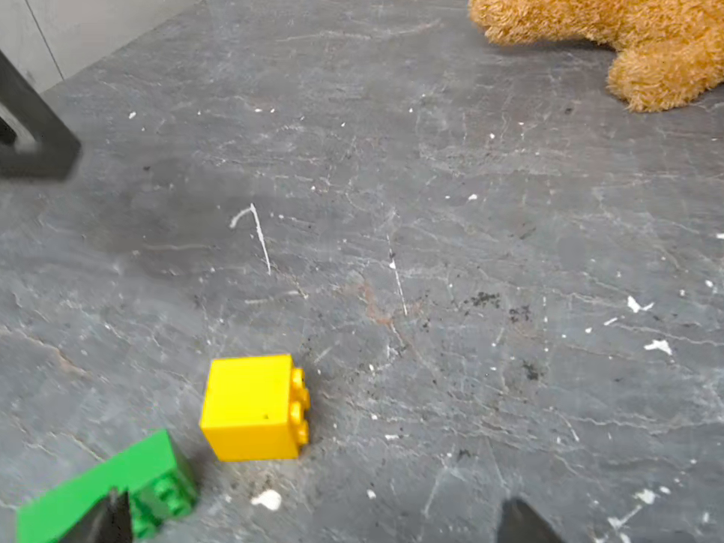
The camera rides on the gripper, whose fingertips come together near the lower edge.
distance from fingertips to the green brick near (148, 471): 12.8 centimeters
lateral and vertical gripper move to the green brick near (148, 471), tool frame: left 6.8 centimeters, then down 7.8 centimeters
